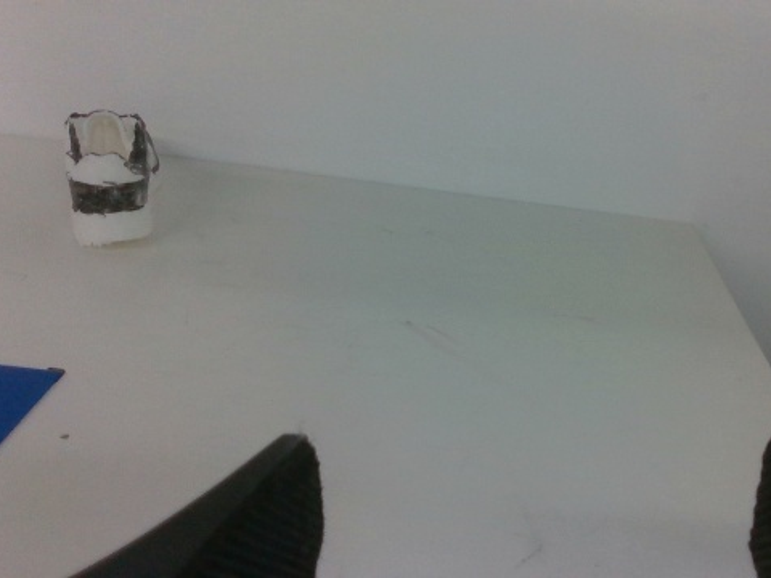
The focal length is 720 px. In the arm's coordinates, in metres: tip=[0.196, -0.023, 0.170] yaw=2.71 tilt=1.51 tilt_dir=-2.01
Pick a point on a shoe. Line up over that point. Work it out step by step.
Shoe: pixel (108, 177)
Spot straight below the gripper: below the picture
Error right in the picture ≈ -0.251 m
Error up in the picture ≈ 0.349 m
Picture right, in the arm's axes = (cos(yaw), sin(yaw)) = (cos(2.71), sin(2.71)) = (-0.908, 0.418)
Picture up, in the arm's axes = (-sin(yaw), cos(yaw)) = (-0.418, -0.908)
Move = error right × picture right + error up × picture up = -0.251 × (-0.908, 0.418) + 0.349 × (-0.418, -0.908) = (0.082, -0.422) m
Target = tip + move = (0.196, -0.023) + (0.082, -0.422) = (0.278, -0.445) m
Distance to move = √(0.082² + (-0.422)²) = 0.430 m
Lined up already (within 0.02 m)? 0.430 ≥ 0.02, so no
